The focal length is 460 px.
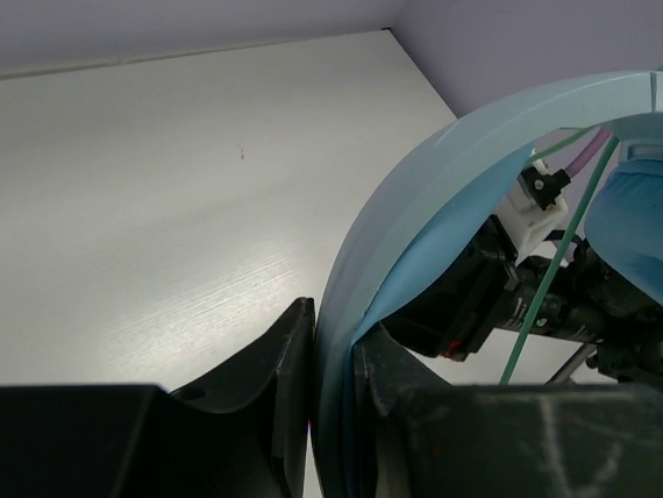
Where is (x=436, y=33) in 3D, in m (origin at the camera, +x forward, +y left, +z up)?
(0.871, -0.203, 0.415)

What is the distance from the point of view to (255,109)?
69.7 centimetres

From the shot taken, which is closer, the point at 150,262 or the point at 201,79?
the point at 150,262

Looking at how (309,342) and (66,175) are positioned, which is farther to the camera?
(66,175)

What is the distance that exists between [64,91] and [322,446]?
636 millimetres

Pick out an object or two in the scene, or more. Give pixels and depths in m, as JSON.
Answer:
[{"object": "headband", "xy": [440, 193], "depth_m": 0.102}]

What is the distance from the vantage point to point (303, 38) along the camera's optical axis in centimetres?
82.9

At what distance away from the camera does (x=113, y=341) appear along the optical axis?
1.558 feet

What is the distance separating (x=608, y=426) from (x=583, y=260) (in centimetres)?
31.1

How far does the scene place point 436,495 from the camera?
0.028 meters

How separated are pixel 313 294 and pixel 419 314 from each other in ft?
0.907

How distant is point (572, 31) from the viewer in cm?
68.6

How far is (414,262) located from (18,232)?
1.696ft

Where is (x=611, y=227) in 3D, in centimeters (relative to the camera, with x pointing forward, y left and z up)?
(14.7, -9.3, 0.7)

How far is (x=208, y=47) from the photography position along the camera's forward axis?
0.727 m

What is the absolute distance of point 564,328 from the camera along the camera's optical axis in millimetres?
325

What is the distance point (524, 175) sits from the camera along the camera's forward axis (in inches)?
10.69

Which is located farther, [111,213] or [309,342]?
[111,213]
